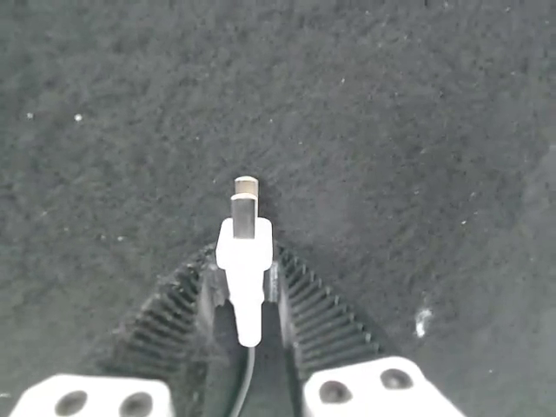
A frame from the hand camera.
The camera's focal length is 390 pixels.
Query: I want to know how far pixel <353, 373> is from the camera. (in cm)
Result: 7.6cm
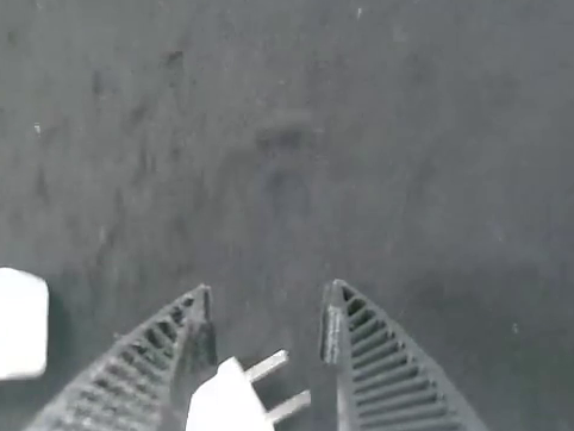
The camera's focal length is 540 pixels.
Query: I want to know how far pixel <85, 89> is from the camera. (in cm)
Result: 19.6cm
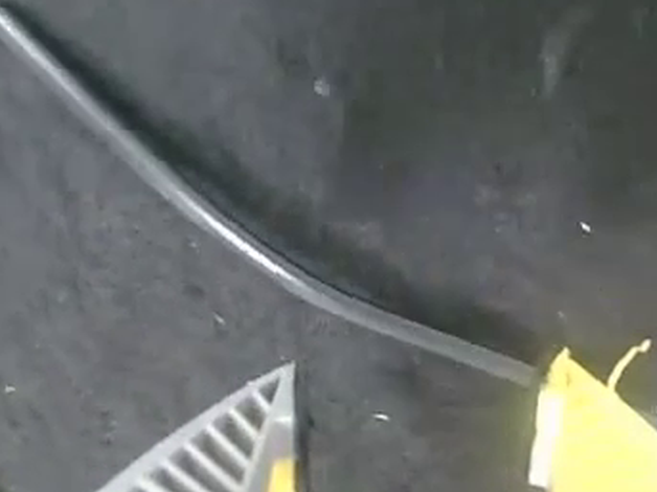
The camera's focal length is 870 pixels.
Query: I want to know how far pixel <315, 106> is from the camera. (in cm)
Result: 14.3cm
